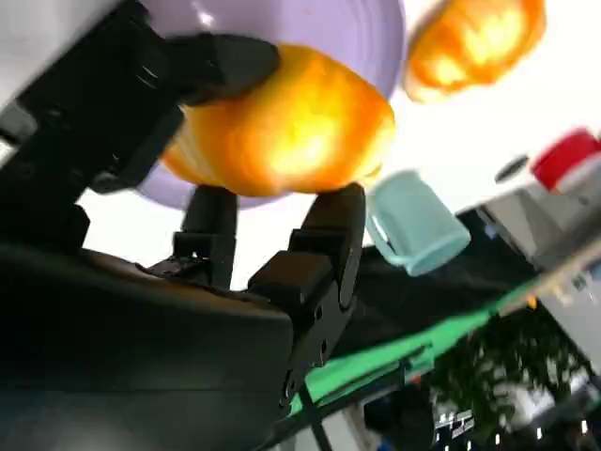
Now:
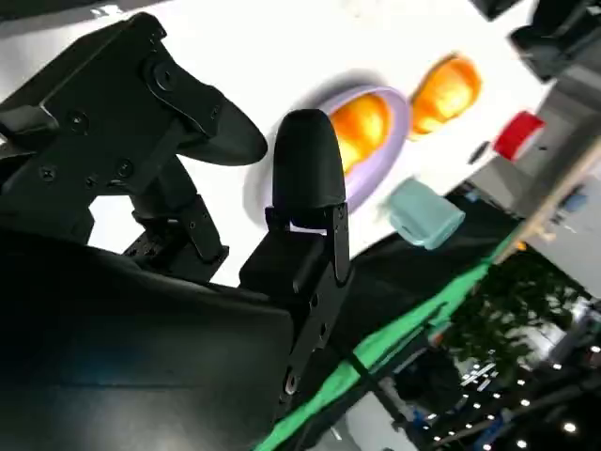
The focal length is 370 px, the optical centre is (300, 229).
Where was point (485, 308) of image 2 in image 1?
[477, 357]
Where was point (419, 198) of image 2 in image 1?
[415, 200]
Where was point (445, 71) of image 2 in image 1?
out of view
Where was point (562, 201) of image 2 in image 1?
[590, 264]
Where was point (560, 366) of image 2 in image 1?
[541, 436]
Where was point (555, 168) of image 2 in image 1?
[591, 226]
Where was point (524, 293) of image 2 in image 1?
[523, 351]
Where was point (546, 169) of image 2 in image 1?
[580, 225]
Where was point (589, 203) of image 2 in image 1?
out of view
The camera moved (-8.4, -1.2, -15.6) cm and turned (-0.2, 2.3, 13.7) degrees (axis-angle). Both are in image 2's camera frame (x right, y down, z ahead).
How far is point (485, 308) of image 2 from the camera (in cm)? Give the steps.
Match in image 1: (477, 357)
Lens distortion: small
With the camera's turn undone = (477, 357) rotated by (0.2, -2.3, -13.7) degrees = (483, 310)
Parallax in x = 483 - 485 = -2 px, too small to triangulate
Depth ≈ 398.8 cm
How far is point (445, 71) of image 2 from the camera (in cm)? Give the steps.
Match in image 1: out of view, so can't triangulate
Depth ≈ 39.5 cm
